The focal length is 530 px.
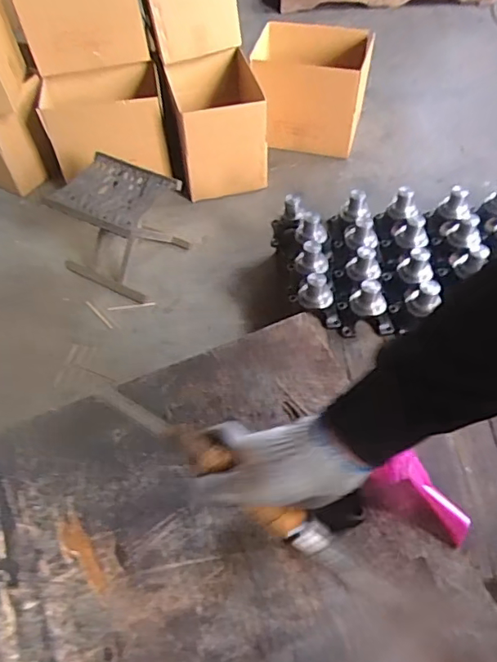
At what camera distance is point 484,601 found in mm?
629

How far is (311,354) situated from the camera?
2.773 feet

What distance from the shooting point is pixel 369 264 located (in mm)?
1323

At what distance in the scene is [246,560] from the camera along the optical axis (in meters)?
0.670

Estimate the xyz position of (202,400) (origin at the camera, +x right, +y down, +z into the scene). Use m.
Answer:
(-0.070, 0.106, 0.803)

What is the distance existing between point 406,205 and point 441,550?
3.222 feet

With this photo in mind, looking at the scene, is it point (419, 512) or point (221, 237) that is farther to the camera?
point (221, 237)

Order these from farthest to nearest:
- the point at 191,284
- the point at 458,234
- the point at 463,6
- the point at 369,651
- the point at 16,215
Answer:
the point at 463,6, the point at 16,215, the point at 191,284, the point at 458,234, the point at 369,651

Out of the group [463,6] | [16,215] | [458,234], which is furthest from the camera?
[463,6]

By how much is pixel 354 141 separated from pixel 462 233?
25.55 inches

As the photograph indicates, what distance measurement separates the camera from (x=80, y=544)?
686 mm

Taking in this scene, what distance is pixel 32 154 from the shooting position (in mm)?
1735

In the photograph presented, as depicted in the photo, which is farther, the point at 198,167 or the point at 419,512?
the point at 198,167

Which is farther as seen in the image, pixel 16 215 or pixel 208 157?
pixel 16 215

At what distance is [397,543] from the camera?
2.206ft

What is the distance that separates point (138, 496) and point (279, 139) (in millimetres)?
1448

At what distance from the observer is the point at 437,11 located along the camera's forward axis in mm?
2176

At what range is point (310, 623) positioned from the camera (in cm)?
62.6

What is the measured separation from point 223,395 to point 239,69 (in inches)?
50.24

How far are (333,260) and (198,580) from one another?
987 millimetres

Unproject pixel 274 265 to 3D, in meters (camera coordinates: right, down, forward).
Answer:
(0.075, -0.192, 1.541)

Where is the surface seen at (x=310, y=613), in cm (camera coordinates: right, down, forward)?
(7.4, 33.8, 63.2)

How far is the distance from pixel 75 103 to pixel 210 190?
1.599 ft
